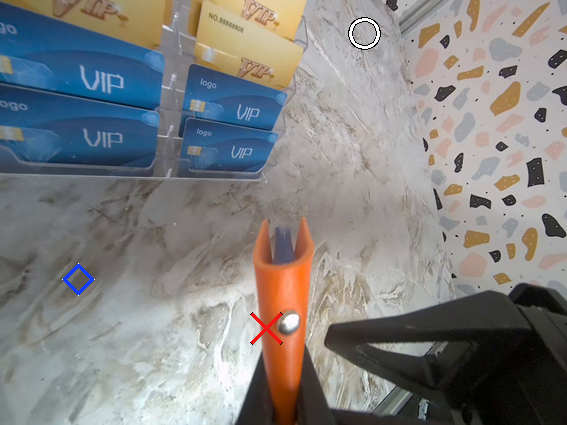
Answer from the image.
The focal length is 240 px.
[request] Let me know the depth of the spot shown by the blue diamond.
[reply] 0.162 meters
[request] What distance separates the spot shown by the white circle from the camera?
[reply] 0.492 meters
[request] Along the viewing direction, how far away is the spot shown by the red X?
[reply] 0.066 meters
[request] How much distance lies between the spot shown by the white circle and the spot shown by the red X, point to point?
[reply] 0.584 meters
